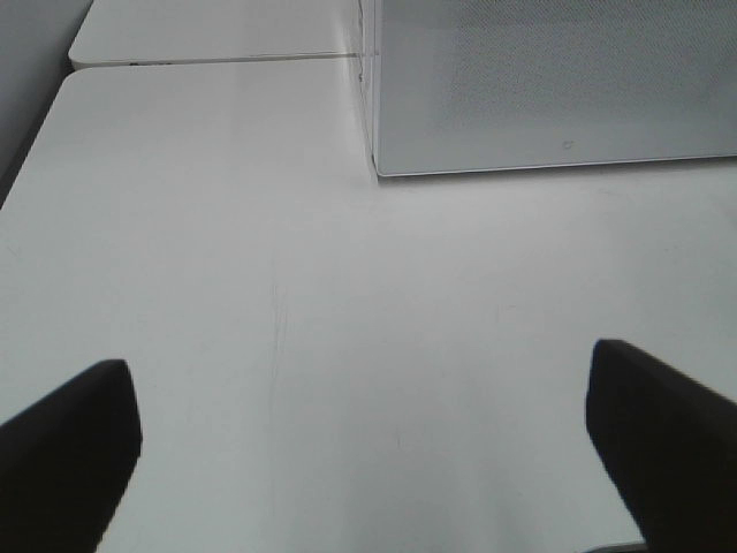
distance from camera to the point at (209, 118)? Use a full sentence.
From the viewpoint of this photo, the point at (209, 118) is 62.1 centimeters away.
distance from camera to the point at (321, 201)? Use a full sentence.
From the viewpoint of this photo, the point at (321, 201) is 52.9 centimeters away.
distance from camera to the point at (32, 131)? Use a full sentence.
From the viewpoint of this photo, the point at (32, 131) is 63.8 centimeters away.
distance from camera to the point at (716, 497)? Use a full sentence.
From the viewpoint of this photo, the point at (716, 497) is 8.2 centimeters away.
